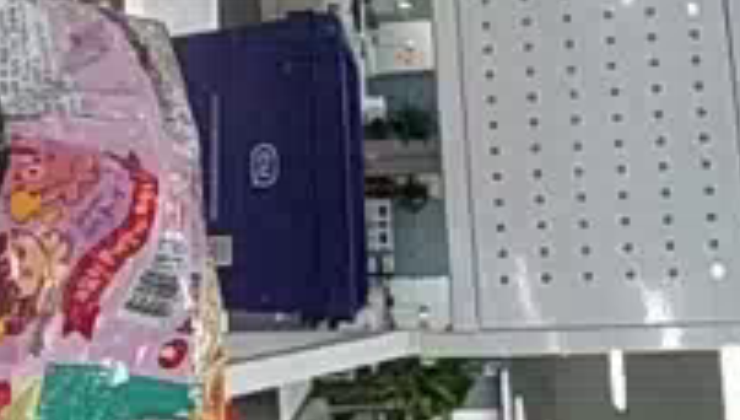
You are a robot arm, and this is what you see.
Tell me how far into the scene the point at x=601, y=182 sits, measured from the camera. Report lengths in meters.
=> 0.509 meters
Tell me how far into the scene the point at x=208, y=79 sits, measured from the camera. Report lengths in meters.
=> 1.407 meters
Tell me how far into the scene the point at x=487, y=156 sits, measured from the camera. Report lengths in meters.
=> 0.511 meters
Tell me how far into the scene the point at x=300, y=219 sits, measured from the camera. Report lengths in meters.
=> 1.366 meters
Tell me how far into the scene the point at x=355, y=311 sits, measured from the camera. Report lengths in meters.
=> 1.355 meters
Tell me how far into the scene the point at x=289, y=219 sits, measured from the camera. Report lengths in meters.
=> 1.370 meters
